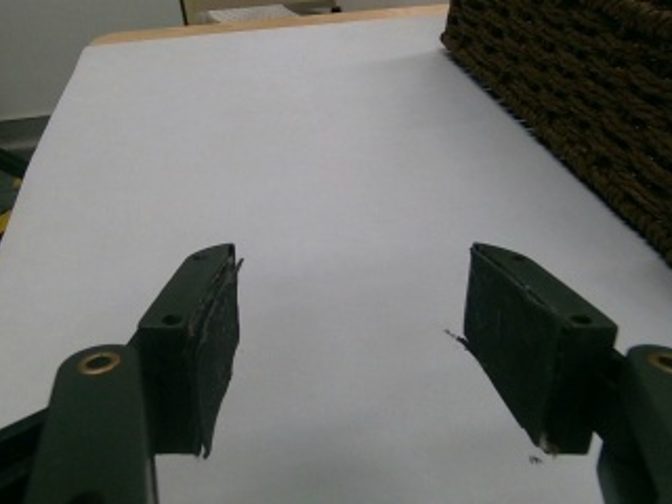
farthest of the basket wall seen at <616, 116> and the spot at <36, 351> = the basket wall seen at <616, 116>
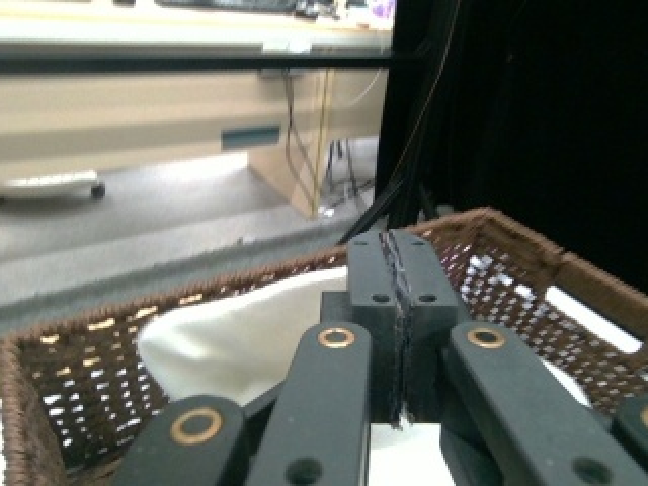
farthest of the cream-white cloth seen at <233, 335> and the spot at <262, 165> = the spot at <262, 165>
